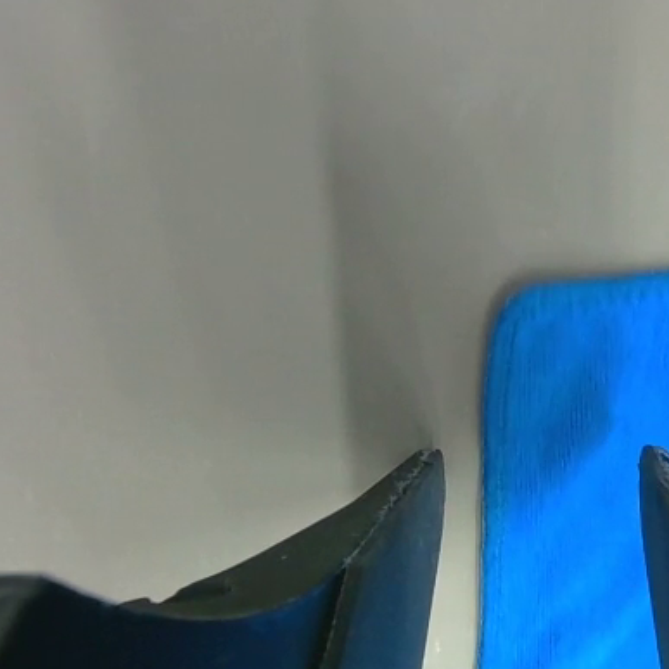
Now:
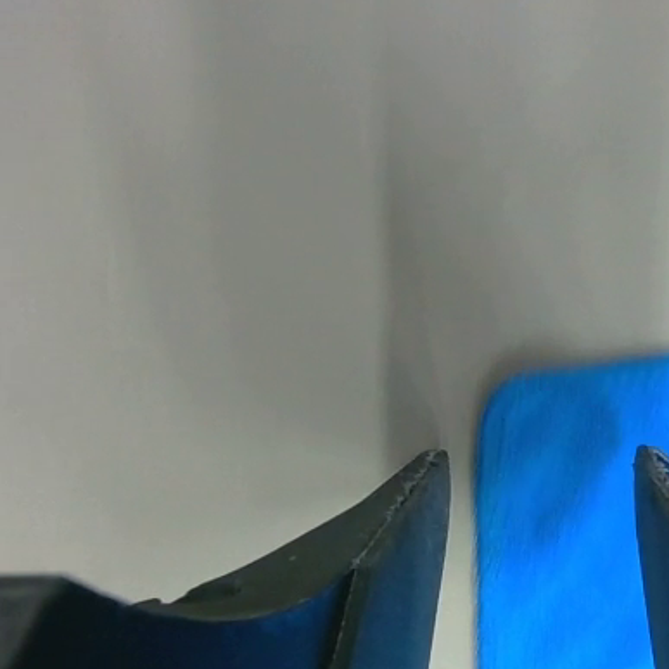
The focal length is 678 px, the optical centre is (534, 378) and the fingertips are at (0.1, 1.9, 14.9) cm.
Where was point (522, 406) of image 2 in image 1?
[531, 327]
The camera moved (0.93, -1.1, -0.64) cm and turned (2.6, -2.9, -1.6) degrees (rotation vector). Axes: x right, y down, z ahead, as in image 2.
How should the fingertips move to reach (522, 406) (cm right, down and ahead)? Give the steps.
In image 1: (531, 327)
Lens distortion: small
Corrected for the turn = (531, 327) rotated by (-2.6, 2.9, 1.6) degrees = (566, 358)
Parallax in y = 358 - 406 = -48 px
Pixels from centre = 358 - 378 = -20 px
Depth = (focal length * move down - pixels from centre * move ahead) / parallax = (678 * (-1.1) - (-20) * (-0.64)) / (-48) = (-745.8 - 12.8) / (-48) = -758.6 / (-48) = 15.8 cm
Right of the camera = (x - centre x) * depth / focal length = (522 - 534) * 15.8 / 678 = -0.3 cm
Down from the camera = (y - centre y) * depth / focal length = (406 - 378) * 15.8 / 678 = 0.7 cm
From the fingertips = (right, down, depth) - fingertips = (-0.3, 0.7, 15.8) - (0.1, 1.9, 14.9) = (-0.4, -1.2, 0.9) cm
Between the fingers? no
